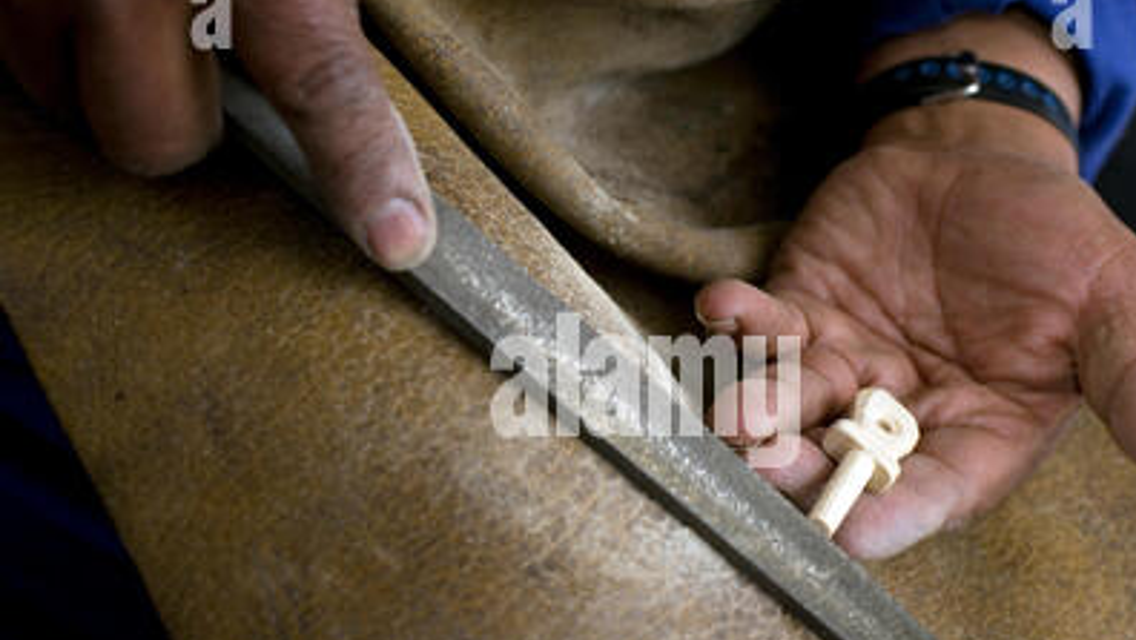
Prompt: Depth reading at the carved white bone piece seen at (864, 454) (cm)?
Response: Approx. 49.0 cm.

Prompt: How much is the distance from the carved white bone piece seen at (864, 454) to the black watch band seen at (959, 87) (cm)?
Response: Approx. 16.1 cm.

Prompt: i need the depth for the black watch band seen at (959, 87)
Answer in cm.
Response: Approx. 59.6 cm.

Prompt: What distance is pixel (391, 397) from the camera at (cm)?
Response: Approx. 42.3 cm.

